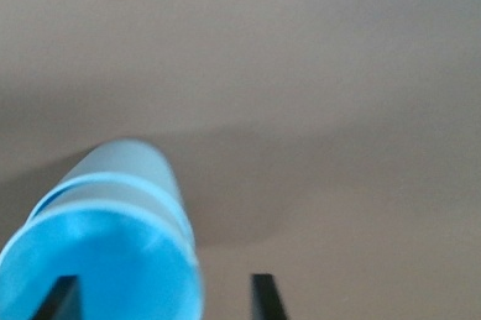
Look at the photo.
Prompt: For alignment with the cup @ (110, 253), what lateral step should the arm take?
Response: left 0.032 m

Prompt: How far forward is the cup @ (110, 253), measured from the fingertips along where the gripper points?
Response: 0.070 m

